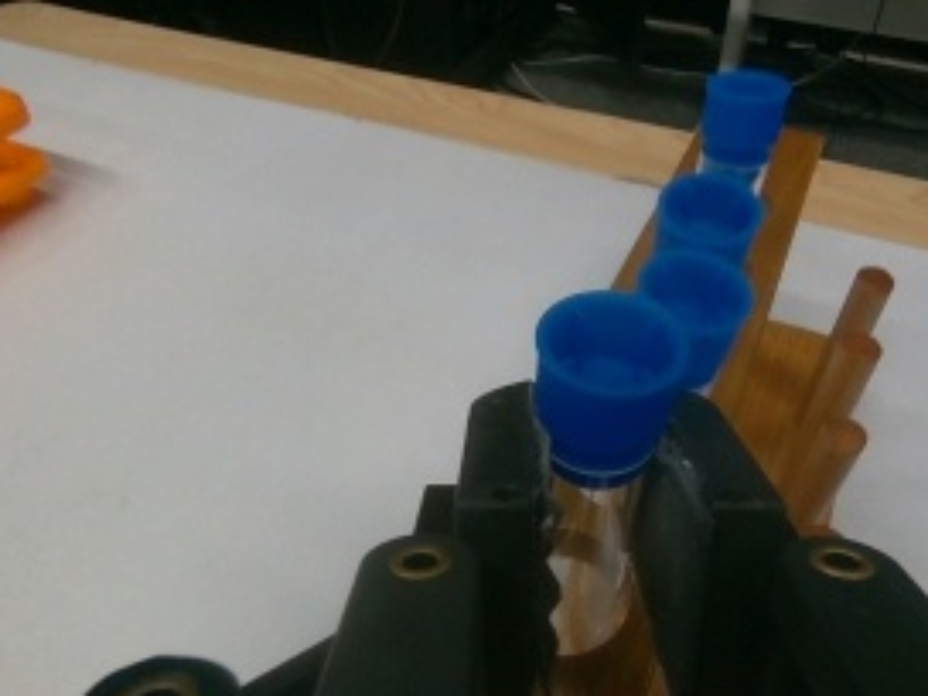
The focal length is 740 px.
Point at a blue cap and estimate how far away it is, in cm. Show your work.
Pixel: (609, 332)
Endpoints: (612, 291), (612, 482)
Span in the image = 482 − 291 = 191 px
True span ≈ 2.2 cm
Distance = focal length × true span / span in the image = 740 × 2.2 / 191 = 8.5 cm
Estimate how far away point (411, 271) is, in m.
0.310
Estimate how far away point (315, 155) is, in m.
0.377
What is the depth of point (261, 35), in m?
1.491
